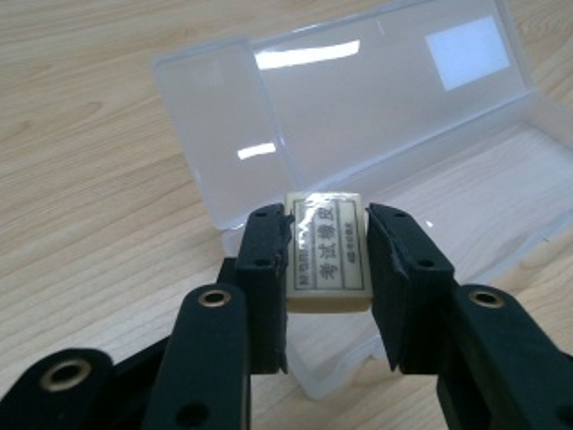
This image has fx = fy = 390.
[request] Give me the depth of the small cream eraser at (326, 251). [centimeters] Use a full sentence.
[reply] Looking through the camera, the small cream eraser at (326, 251) is about 9.6 cm away.
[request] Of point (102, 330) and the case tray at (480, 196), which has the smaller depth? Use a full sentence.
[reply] Comparing point (102, 330) and the case tray at (480, 196), the smaller distance from the camera belongs to point (102, 330).
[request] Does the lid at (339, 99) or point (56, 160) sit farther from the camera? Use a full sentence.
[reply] Ranking the lid at (339, 99) and point (56, 160) by depth, the farther comes out as point (56, 160).
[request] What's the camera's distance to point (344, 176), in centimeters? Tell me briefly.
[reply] From the lens, point (344, 176) is about 18.7 cm away.
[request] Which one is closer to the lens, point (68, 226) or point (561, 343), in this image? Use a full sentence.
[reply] Measured from the camera, the closer of point (68, 226) and point (561, 343) is point (561, 343).
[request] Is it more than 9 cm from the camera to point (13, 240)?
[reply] Yes.
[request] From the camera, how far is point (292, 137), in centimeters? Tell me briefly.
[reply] From the lens, point (292, 137) is about 17.5 cm away.
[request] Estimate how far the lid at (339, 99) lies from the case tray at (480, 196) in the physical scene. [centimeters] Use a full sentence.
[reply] The segment joining the case tray at (480, 196) and the lid at (339, 99) has a length of 9.1 cm.
